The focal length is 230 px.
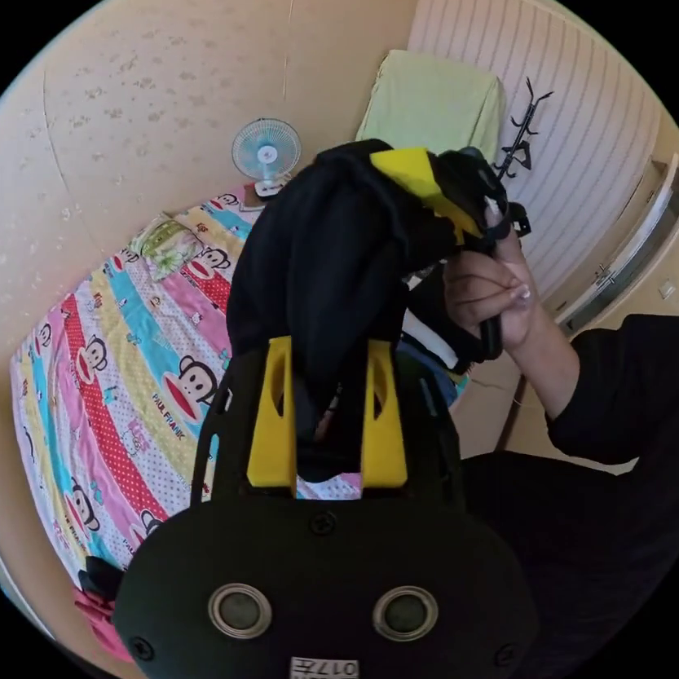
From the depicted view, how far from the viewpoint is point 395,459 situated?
66 mm

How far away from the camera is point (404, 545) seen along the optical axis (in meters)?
0.040

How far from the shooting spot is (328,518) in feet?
0.154

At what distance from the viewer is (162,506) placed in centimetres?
32.3

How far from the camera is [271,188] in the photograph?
1.057 meters

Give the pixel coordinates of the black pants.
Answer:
[322,271]

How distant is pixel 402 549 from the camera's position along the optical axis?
0.128ft

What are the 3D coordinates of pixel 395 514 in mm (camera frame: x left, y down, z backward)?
(-14, 43, -47)

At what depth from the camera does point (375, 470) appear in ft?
0.209

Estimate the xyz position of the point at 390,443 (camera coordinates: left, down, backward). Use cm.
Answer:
(-1.7, 3.4, -7.1)

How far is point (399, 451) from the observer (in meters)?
0.069

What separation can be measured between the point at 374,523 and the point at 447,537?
1.9cm
